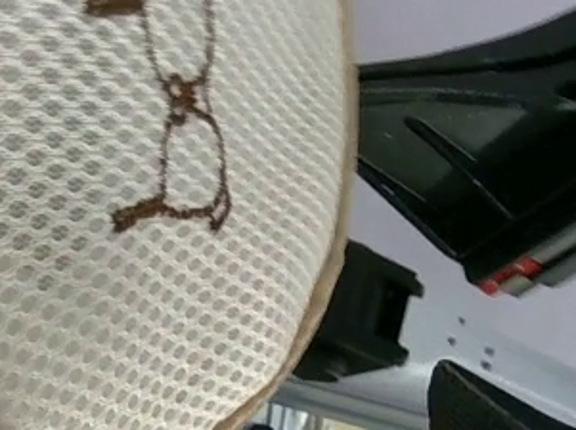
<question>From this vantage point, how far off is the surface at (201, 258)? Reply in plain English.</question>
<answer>The distance from the camera to the surface at (201, 258) is 14 cm.</answer>
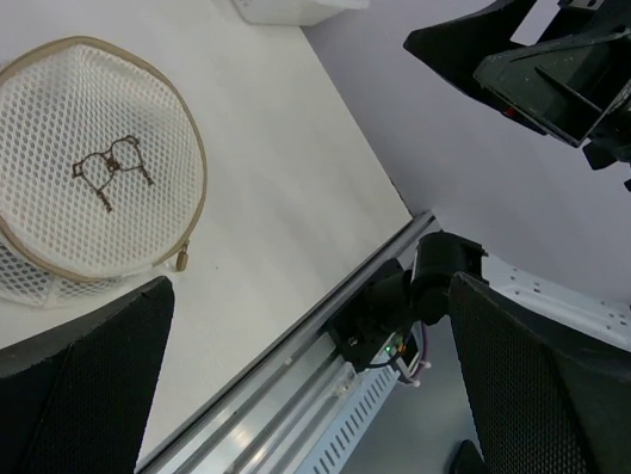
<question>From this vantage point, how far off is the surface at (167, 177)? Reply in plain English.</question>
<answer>The distance from the camera to the surface at (167, 177) is 35 cm.</answer>
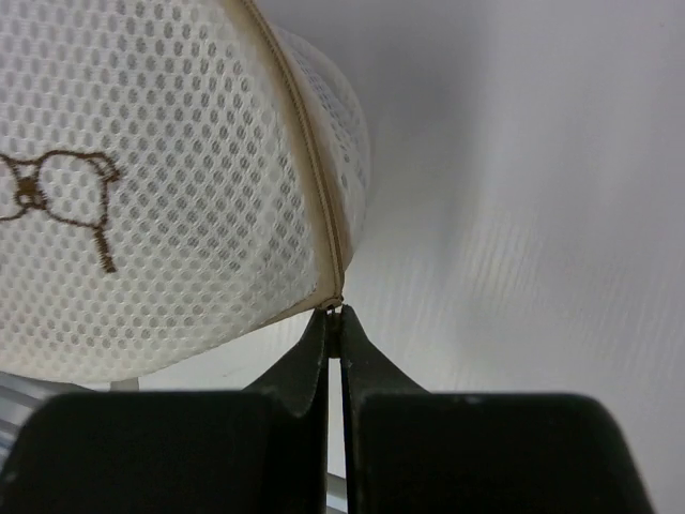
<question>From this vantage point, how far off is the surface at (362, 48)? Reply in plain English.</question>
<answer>The distance from the camera to the surface at (362, 48) is 22 cm.</answer>
